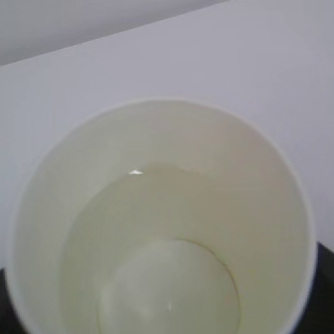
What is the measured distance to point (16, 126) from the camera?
9.11 inches

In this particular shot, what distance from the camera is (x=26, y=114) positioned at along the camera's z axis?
240 millimetres

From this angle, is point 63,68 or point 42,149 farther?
point 63,68

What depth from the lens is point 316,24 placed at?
1.098 feet

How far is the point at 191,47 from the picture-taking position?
1.002 ft

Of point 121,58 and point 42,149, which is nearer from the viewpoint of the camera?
point 42,149

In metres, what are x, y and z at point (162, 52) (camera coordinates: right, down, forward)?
(-0.004, -0.101, 0.300)

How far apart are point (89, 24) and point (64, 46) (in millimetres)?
32

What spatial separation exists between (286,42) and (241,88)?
91mm

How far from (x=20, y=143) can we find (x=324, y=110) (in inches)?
8.05

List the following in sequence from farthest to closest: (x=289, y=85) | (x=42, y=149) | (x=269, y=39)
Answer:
1. (x=269, y=39)
2. (x=289, y=85)
3. (x=42, y=149)

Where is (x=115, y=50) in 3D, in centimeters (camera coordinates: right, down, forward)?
(-4.6, -10.4, 30.5)

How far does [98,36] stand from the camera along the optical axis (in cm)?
34.1

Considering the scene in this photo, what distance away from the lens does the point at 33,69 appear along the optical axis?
0.285 meters

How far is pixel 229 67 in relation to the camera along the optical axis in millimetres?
281

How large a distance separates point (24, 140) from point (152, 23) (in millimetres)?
195

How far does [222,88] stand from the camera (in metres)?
0.259

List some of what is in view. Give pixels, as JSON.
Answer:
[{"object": "cup", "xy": [157, 209]}, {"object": "water", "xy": [157, 244]}]
